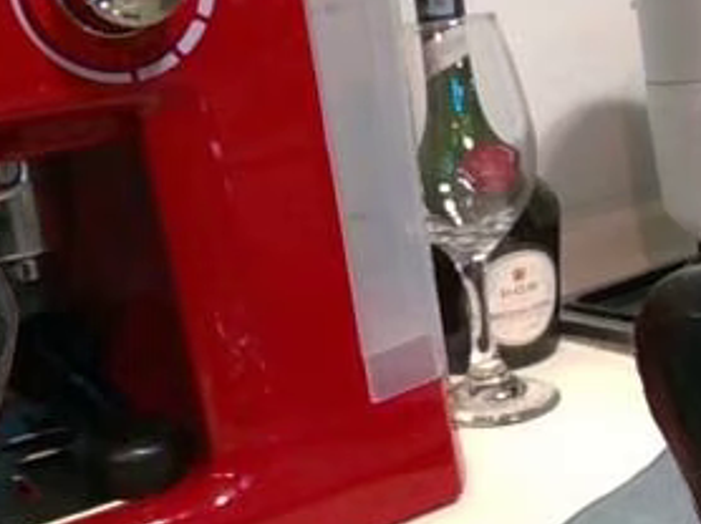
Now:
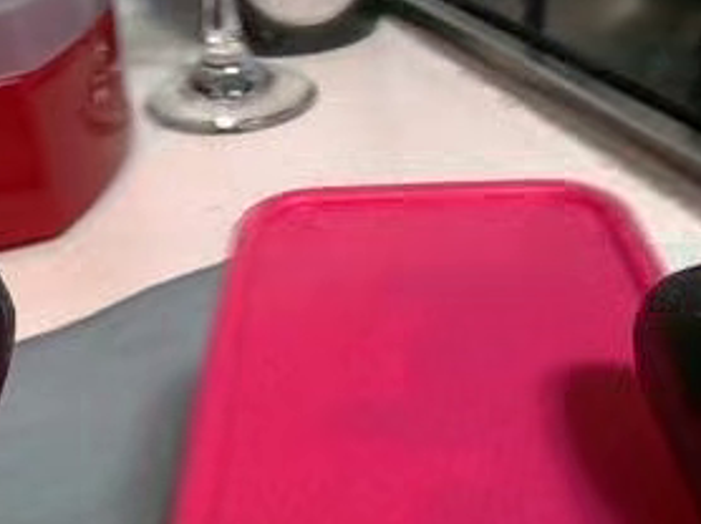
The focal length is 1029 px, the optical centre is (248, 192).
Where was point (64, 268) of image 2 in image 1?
[480, 517]
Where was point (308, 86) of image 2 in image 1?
[550, 386]
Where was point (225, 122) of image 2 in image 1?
[508, 416]
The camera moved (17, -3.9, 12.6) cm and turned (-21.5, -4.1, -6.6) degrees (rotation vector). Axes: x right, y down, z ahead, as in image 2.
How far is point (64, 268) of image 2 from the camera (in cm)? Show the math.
Match in image 1: (480, 517)
Lens distortion: small
With the camera's turn undone = (480, 517) rotated by (21.5, 4.1, 6.6) degrees = (530, 151)
Disparity in x = 530 − 64 = 466 px
Pixels from centre = 530 − 248 = 282 px
Depth = (focal length × move right − pixels from centre × move ahead) ÷ disparity = (1029 × 17 − 282 × 12.6) ÷ 466 = (17493 − 3553.2) ÷ 466 = 13939.8 ÷ 466 = 29.9 cm
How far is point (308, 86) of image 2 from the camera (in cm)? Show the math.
Match in image 1: (550, 386)
Lens distortion: small
With the camera's turn undone = (550, 386) rotated by (21.5, 4.1, 6.6) degrees = (628, 35)
Disparity in x = 628 − 308 = 320 px
Pixels from centre = 628 − 248 = 380 px
Depth = (focal length × move right − pixels from centre × move ahead) ÷ disparity = (1029 × 17 − 380 × 12.6) ÷ 320 = (17493 − 4788) ÷ 320 = 12705 ÷ 320 = 39.7 cm
